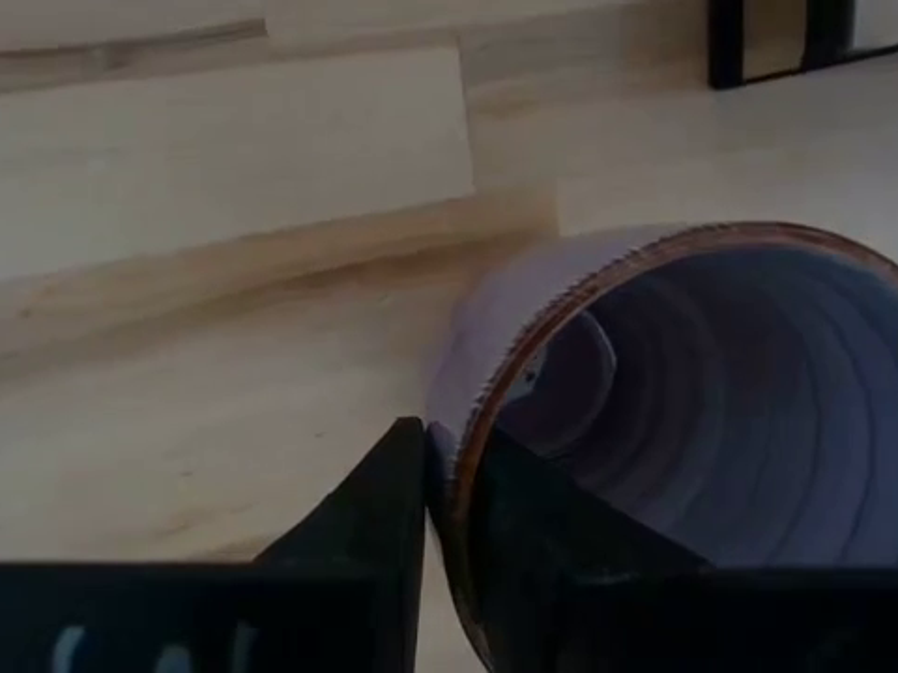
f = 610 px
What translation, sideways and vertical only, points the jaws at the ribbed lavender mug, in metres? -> right by 0.064, then up by 0.005
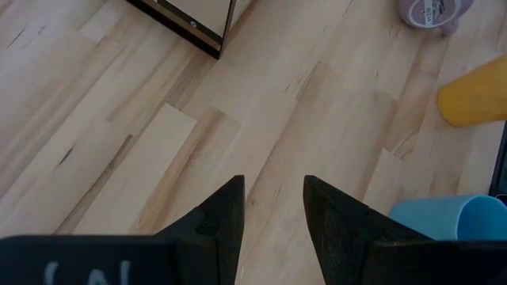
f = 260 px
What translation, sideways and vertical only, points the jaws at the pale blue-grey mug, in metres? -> right by 0.185, then down by 0.095
